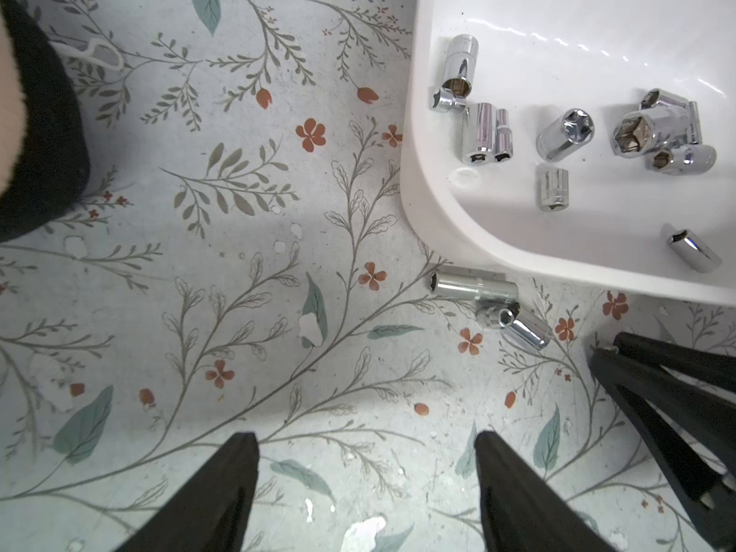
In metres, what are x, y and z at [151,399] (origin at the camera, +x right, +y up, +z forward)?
(-0.101, -0.054, 0.146)

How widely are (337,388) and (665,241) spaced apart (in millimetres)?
207

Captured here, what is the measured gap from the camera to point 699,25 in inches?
6.96

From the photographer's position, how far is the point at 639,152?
7.11 inches

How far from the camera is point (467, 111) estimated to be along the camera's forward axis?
0.560 feet

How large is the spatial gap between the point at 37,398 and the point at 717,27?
403mm

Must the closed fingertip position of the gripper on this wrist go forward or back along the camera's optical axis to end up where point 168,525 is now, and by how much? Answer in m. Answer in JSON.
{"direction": "back", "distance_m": 0.040}

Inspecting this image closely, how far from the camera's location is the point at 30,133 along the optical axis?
0.337 feet

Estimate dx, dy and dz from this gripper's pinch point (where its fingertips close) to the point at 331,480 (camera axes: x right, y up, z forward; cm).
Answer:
(-1.9, -4.3, 5.5)

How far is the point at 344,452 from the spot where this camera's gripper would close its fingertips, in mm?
67

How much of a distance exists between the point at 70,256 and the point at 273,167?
0.10m

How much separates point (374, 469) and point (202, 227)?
0.14 metres

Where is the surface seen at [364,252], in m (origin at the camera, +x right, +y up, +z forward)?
(-0.002, 0.012, 0.164)

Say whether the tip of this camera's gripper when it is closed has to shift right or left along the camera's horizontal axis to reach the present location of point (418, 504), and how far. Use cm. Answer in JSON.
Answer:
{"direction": "right", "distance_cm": 2.3}

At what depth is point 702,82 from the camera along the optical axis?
18.6 cm

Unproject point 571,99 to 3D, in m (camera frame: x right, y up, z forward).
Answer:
(0.121, 0.098, 0.180)

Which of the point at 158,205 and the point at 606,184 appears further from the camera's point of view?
the point at 606,184

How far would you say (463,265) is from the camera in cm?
16.7

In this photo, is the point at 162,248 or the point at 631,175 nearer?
the point at 162,248

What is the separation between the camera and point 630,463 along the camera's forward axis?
0.551 ft

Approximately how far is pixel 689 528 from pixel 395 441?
0.17m

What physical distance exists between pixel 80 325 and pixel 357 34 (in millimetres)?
201

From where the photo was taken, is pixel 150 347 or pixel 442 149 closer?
pixel 150 347

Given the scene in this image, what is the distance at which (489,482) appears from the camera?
3.30 inches

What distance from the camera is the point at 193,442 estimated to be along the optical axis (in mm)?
146
